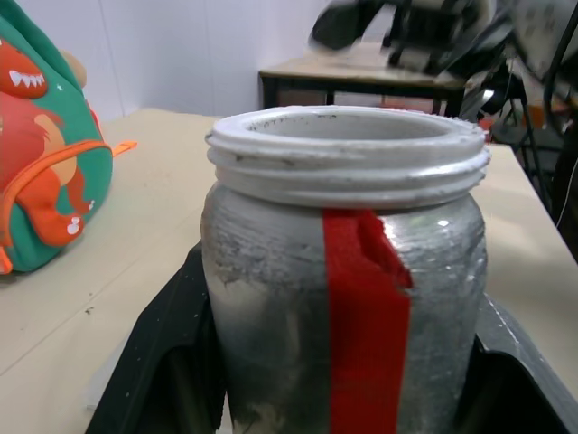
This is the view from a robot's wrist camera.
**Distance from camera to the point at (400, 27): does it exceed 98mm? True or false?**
true

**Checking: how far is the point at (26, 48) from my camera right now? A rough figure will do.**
Maybe 395mm.

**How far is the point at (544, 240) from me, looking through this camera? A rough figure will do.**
The depth is 385mm.

